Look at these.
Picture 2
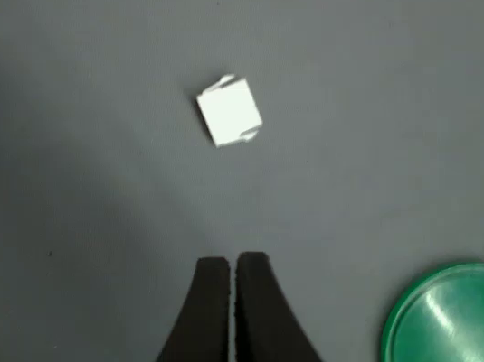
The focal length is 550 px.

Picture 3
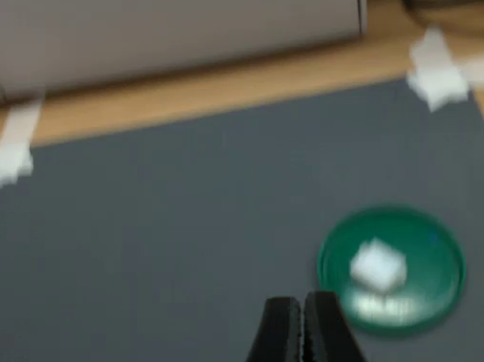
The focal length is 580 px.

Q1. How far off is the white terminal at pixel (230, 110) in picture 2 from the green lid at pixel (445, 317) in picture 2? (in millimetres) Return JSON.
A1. {"estimate_mm": 152}

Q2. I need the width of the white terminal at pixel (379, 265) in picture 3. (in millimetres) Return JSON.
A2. {"estimate_mm": 32}

